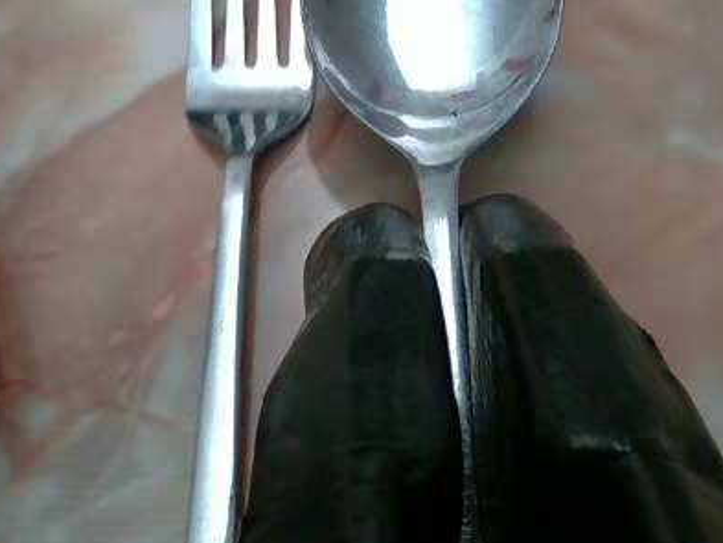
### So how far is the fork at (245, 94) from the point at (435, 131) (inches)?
1.4 inches or so.

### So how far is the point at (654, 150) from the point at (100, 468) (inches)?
4.1 inches or so.

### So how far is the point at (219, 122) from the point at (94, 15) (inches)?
1.6 inches or so.

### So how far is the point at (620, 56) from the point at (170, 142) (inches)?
3.4 inches or so.

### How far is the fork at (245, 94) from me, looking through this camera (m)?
Depth: 0.130 metres.

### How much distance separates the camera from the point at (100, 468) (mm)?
Looks like 105 millimetres.

